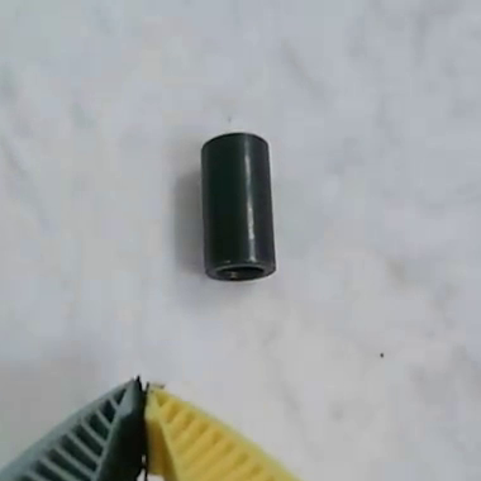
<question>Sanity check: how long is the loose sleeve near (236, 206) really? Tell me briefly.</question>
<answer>Around 1.5 inches long.</answer>
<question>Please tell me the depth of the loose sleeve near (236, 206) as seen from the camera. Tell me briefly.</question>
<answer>That's 5.7 inches.</answer>
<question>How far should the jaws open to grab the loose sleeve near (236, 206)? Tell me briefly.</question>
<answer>Looks like 0.7 inches.</answer>
